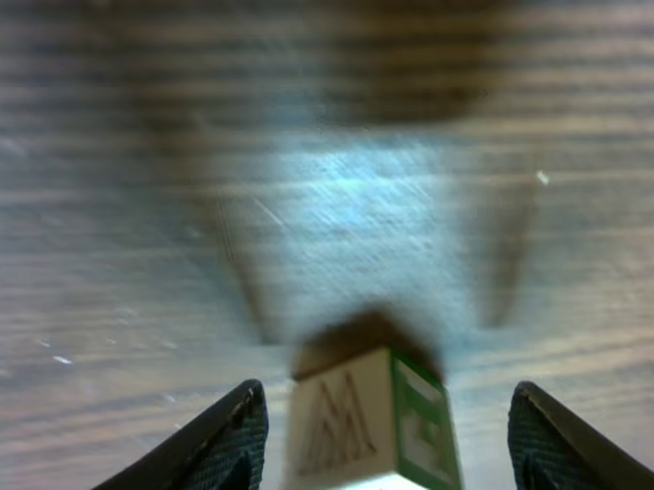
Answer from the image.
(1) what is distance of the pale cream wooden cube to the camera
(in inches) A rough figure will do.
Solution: Roughly 4 in.
